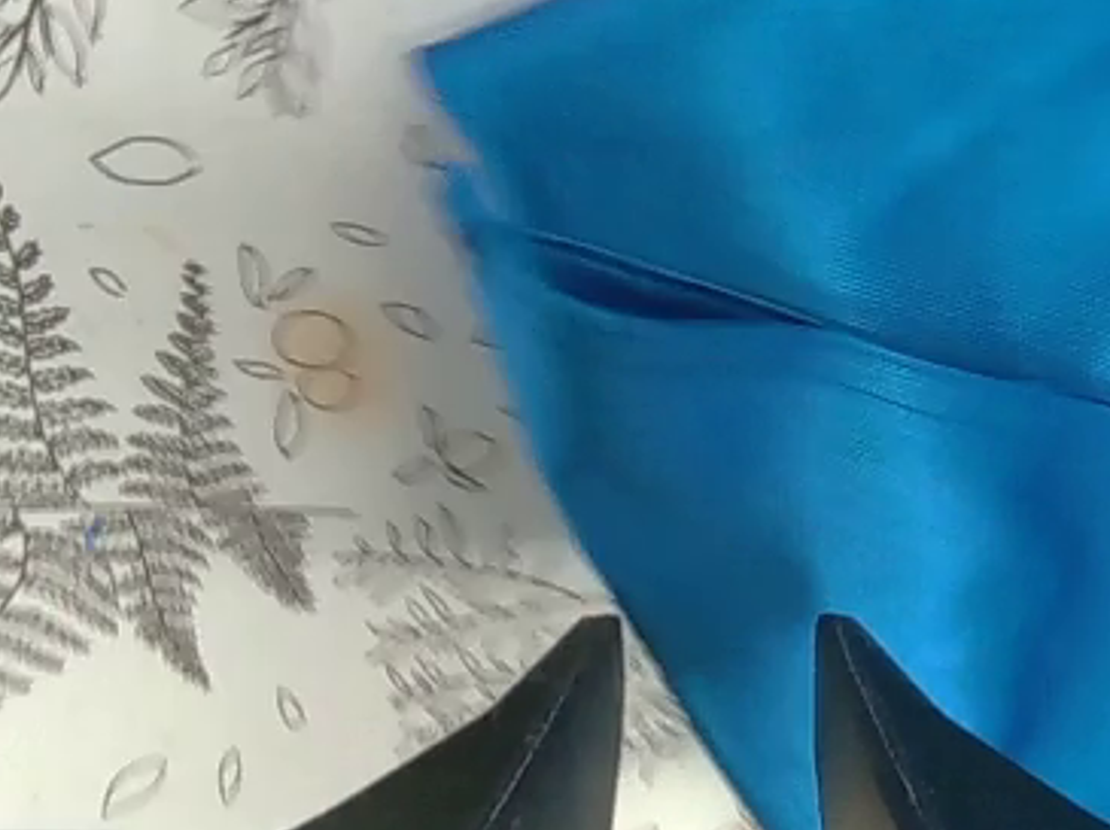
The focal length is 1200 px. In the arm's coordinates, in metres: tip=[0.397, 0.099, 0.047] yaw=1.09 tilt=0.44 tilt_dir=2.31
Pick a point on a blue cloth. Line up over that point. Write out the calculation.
Blue cloth: pixel (1102, 250)
Going straight down, the gripper lands at: (694, 558)
Error right in the image ≈ 0.053 m
Error up in the image ≈ 0.043 m
Image right, in the arm's axes = (cos(yaw), sin(yaw)) = (cos(1.09), sin(1.09)) = (0.462, 0.887)
Image up, in the arm's axes = (-sin(yaw), cos(yaw)) = (-0.887, 0.462)
Move = error right × image right + error up × image up = 0.053 × (0.462, 0.887) + 0.043 × (-0.887, 0.462) = (-0.014, 0.067) m
New position = tip + move = (0.397, 0.099) + (-0.014, 0.067) = (0.383, 0.166) m
Length of the move = √((-0.014)² + 0.067²) = 0.068 m
Lined up already (within 0.02 m)? 0.068 ≥ 0.02, so no
